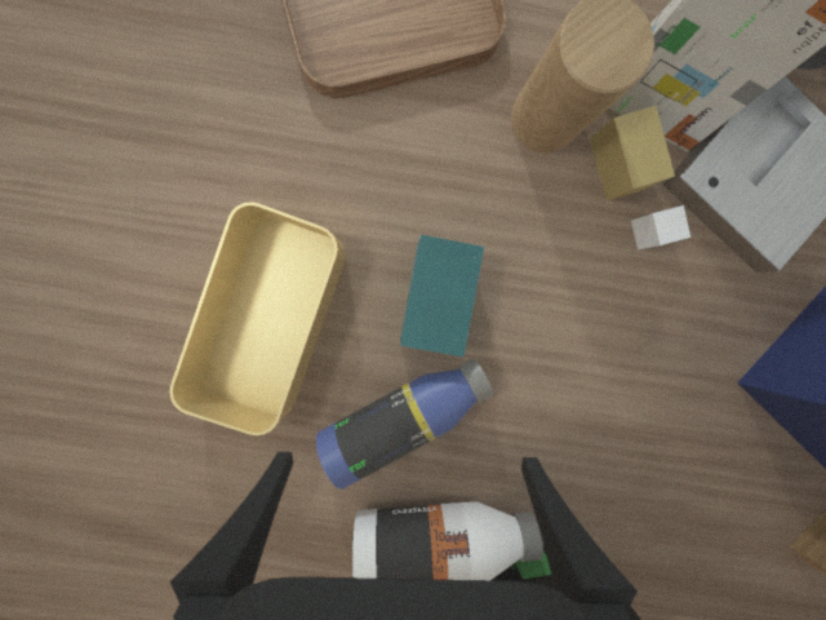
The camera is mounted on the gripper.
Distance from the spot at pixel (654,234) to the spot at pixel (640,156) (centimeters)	5.6 cm
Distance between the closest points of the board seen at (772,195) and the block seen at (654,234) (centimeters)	1.9 cm
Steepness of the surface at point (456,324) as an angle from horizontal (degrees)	0°
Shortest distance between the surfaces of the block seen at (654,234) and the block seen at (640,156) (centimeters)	2.0 cm
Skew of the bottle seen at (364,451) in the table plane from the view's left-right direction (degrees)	28°
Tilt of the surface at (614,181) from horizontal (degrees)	90°
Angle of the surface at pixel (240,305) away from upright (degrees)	90°
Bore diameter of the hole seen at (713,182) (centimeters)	0.8 cm
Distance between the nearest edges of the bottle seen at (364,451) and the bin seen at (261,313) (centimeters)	2.7 cm
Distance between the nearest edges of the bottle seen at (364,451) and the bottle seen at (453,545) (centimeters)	2.3 cm
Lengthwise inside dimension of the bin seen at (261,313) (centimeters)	14.3 cm
